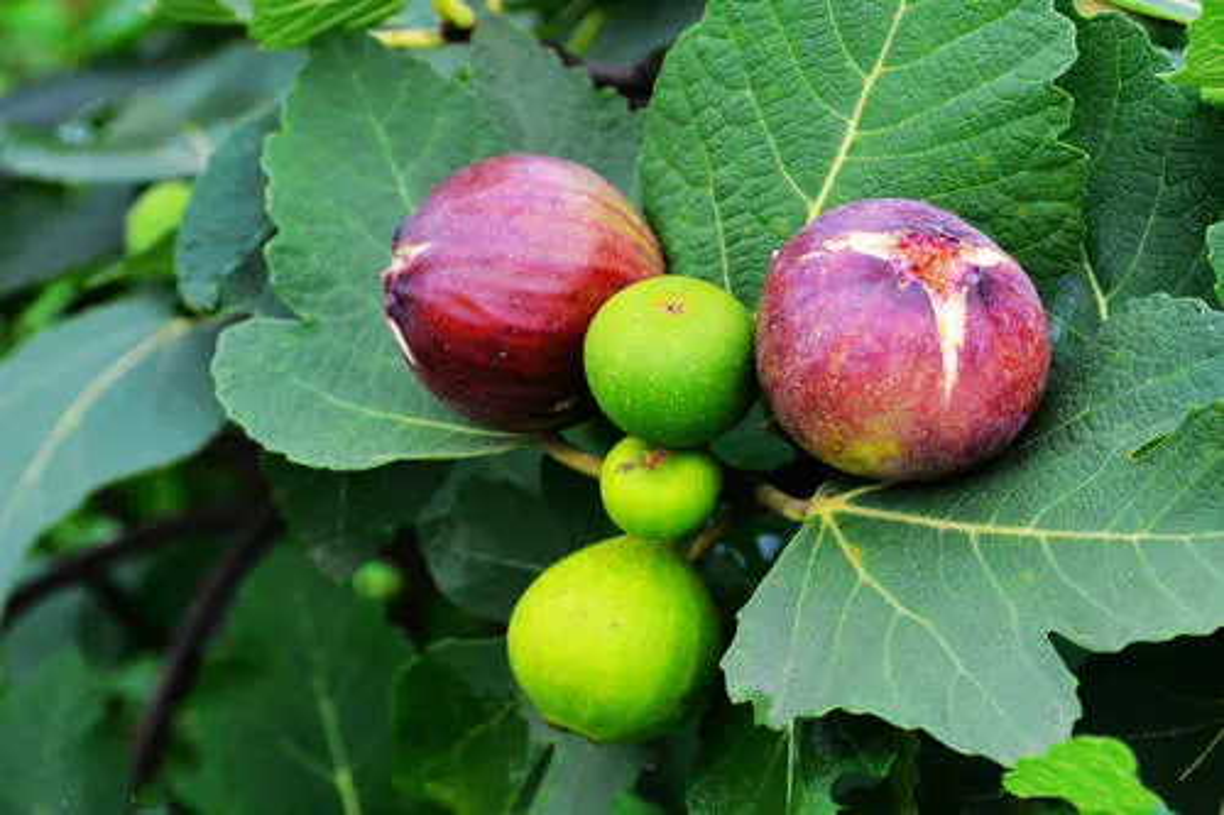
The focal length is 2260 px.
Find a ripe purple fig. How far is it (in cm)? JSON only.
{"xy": [899, 341], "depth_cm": 37.2}
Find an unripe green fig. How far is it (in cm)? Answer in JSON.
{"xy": [615, 640], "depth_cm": 39.3}
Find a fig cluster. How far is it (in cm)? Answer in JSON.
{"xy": [689, 375], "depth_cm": 39.3}
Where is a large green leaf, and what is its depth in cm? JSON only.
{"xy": [343, 263], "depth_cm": 47.1}
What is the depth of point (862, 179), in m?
0.418
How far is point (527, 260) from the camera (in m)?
0.410
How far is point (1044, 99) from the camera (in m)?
0.405
